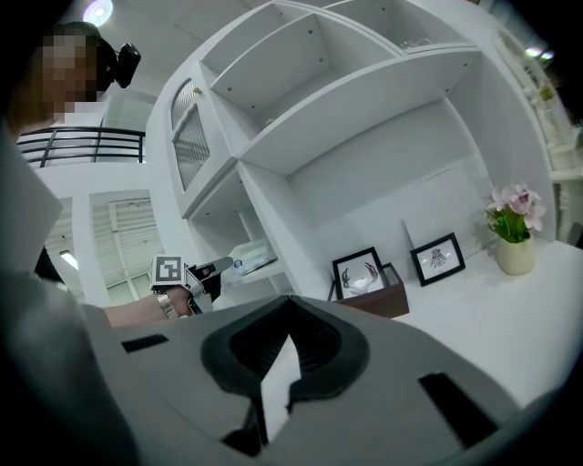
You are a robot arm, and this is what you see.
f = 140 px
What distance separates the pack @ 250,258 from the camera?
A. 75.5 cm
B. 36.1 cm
B. 36.1 cm
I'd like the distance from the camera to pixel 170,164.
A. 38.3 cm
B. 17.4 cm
A. 38.3 cm
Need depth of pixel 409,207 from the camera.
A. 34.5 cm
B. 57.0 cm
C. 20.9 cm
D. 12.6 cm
A. 34.5 cm
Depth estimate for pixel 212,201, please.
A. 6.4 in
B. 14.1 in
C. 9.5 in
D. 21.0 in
B. 14.1 in
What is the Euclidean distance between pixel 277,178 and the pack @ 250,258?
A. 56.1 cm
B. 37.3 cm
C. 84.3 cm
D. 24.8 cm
D. 24.8 cm
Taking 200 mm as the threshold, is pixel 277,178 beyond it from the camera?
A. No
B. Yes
B. Yes
